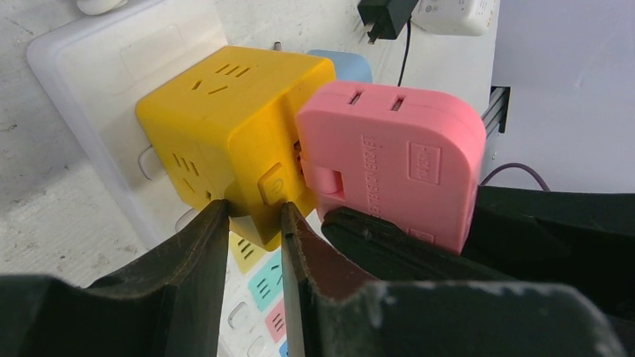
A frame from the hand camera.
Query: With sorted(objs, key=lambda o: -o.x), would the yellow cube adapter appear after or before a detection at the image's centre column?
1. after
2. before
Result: 1
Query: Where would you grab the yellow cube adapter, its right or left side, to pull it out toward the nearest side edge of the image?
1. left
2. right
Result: 1
